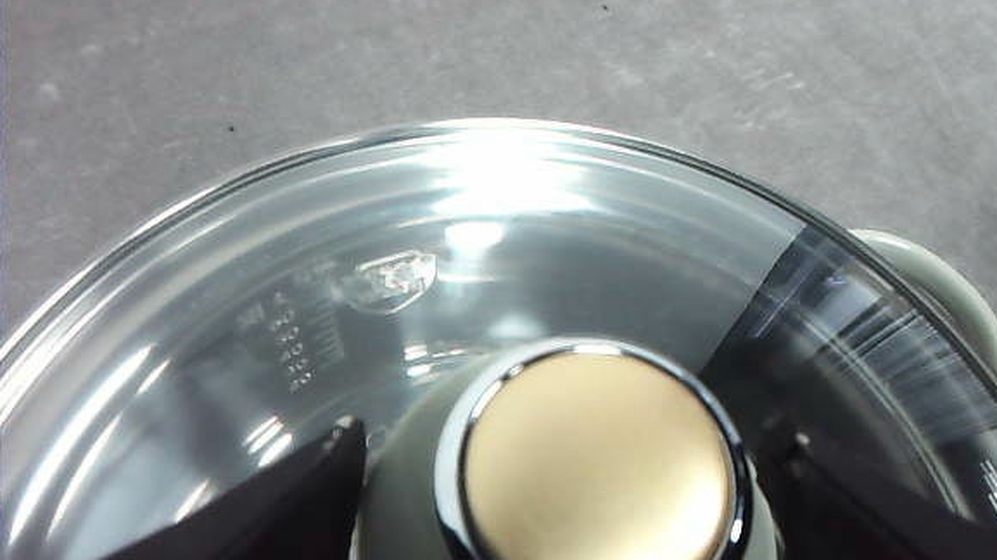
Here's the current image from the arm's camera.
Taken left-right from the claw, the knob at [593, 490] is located 0.4 cm to the right.
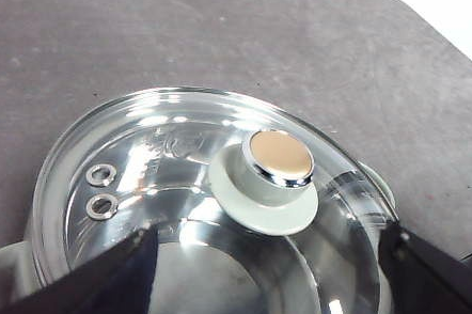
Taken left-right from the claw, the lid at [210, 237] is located 5.0 cm to the left.
